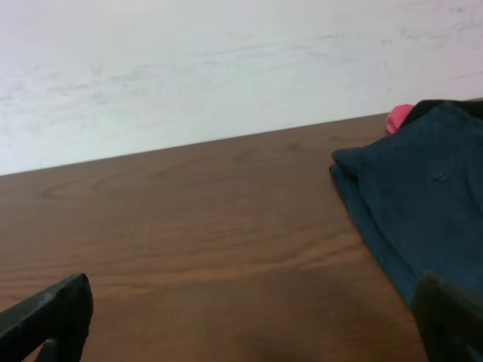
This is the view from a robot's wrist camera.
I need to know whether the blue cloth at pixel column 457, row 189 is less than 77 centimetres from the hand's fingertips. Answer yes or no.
Yes
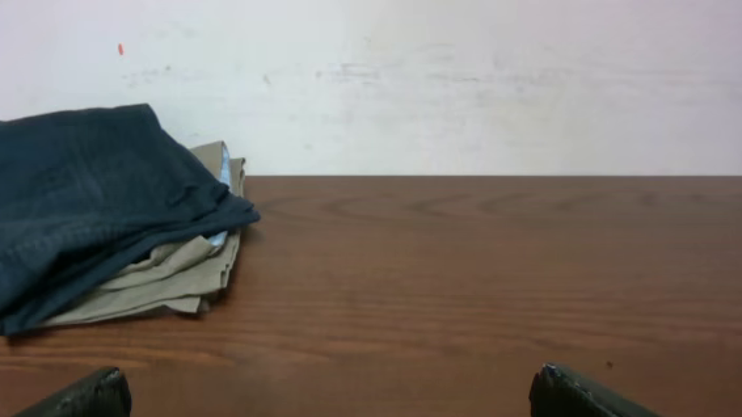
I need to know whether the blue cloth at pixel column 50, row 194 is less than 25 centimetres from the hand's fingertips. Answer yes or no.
No
